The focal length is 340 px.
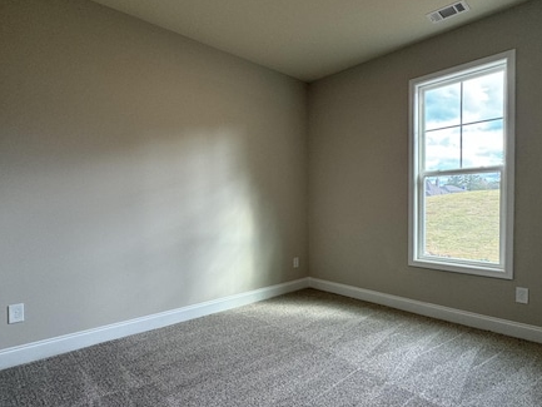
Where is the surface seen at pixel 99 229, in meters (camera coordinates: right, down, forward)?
(-1.39, 0.22, 2.78)

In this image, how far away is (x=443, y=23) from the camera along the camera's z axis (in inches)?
117

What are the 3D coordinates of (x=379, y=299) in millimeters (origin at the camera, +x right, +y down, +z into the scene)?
(1214, 1076, 3676)

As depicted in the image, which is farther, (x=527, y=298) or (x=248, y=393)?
(x=527, y=298)

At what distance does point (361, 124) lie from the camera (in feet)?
12.6

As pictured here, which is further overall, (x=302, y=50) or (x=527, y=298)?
(x=302, y=50)

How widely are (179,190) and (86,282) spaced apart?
1.10 metres

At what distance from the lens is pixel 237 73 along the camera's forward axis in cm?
375

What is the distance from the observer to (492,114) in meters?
2.90

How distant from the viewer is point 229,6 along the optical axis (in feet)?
9.25

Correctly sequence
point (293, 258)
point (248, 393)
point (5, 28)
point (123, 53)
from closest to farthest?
point (248, 393) → point (5, 28) → point (123, 53) → point (293, 258)

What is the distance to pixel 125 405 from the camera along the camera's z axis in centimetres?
189

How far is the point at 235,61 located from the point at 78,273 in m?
2.61

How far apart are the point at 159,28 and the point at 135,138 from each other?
1054 mm

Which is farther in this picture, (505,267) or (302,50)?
(302,50)

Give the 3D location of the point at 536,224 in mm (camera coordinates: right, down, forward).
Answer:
(2093, 172, 2597)

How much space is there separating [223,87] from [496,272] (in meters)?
3.13

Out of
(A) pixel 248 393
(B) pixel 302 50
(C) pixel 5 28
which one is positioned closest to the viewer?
(A) pixel 248 393

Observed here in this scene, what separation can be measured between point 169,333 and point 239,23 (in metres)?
2.81

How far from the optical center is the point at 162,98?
3148 mm

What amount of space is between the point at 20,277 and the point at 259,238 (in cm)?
225

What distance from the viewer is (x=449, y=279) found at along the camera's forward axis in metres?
3.11

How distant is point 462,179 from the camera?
310cm
